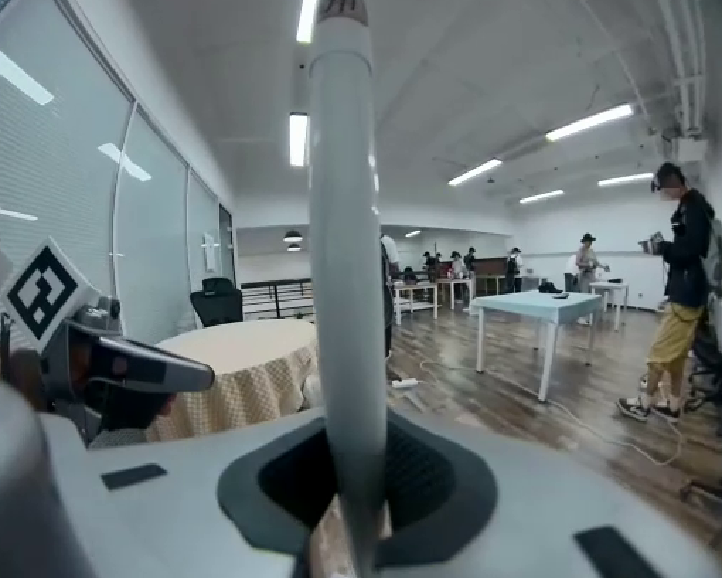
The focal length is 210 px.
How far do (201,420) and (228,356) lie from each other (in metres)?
0.281

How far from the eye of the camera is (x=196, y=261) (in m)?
2.062

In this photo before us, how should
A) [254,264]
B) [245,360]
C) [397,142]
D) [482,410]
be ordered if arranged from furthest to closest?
1. [254,264]
2. [397,142]
3. [482,410]
4. [245,360]

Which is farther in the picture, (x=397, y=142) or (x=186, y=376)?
(x=397, y=142)

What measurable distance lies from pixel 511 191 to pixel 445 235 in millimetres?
2413

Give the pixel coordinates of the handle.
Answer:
(343, 216)

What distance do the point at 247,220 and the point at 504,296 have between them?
170.39 inches

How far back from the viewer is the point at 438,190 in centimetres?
500.0

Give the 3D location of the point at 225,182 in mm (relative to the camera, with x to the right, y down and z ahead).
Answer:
(-2358, -1895, 3221)

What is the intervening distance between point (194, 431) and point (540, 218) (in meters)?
7.526

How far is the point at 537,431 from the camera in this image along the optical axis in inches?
37.66

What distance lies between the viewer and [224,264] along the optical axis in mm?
3164

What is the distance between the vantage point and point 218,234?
9.547ft

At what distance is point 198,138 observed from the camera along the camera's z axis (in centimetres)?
198.9

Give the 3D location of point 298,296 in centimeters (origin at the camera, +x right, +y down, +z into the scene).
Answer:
(-138.9, 16.6, 462.0)

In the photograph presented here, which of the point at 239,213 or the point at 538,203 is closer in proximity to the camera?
the point at 239,213

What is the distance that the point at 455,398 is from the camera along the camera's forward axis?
1505 millimetres

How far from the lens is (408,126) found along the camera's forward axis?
3119 millimetres
